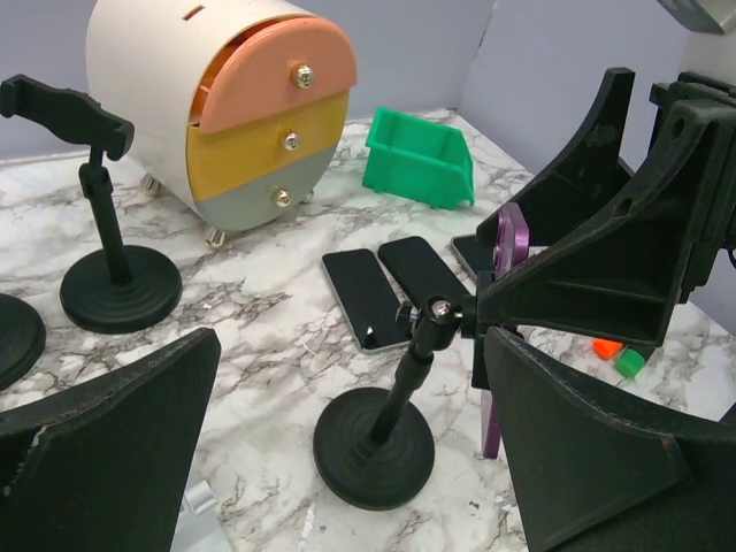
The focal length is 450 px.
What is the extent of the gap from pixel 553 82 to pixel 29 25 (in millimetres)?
767

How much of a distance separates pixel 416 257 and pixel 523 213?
12.77 inches

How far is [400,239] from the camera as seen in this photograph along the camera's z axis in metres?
0.611

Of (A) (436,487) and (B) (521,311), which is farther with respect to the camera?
(A) (436,487)

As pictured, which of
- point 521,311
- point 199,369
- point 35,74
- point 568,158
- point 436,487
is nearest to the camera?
point 199,369

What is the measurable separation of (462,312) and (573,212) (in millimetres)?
90

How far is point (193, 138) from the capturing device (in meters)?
0.398

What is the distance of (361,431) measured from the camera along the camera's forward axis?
406 mm

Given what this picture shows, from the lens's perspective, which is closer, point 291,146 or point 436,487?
point 436,487

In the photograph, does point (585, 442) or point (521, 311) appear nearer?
point (585, 442)

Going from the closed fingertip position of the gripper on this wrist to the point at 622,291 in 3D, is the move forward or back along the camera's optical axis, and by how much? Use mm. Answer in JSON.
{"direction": "forward", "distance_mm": 47}

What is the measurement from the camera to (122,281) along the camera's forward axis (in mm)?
450

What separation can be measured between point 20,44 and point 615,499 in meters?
0.676

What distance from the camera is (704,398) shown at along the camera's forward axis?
21.90 inches

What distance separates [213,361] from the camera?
0.475 ft

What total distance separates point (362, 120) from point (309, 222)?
32.8 cm

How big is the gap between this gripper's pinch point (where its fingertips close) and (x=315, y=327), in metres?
0.352

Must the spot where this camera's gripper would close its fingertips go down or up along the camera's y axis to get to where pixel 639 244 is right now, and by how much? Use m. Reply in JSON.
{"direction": "up", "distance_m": 0.035}

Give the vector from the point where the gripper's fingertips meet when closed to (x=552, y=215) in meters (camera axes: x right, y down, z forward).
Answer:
(0.115, -0.059, 0.121)

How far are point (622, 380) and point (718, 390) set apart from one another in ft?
0.463

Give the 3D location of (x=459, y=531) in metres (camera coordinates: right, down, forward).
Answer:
(0.075, 0.215, 0.384)

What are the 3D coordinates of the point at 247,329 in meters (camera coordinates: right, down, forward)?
(-0.130, 0.050, 0.473)

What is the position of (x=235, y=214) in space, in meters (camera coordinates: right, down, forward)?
(-0.153, -0.075, 0.504)

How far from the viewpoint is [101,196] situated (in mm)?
374

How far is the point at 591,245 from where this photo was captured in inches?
7.60

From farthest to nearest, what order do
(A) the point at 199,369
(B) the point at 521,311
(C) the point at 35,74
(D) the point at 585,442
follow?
(C) the point at 35,74
(B) the point at 521,311
(A) the point at 199,369
(D) the point at 585,442

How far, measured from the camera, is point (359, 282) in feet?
1.780
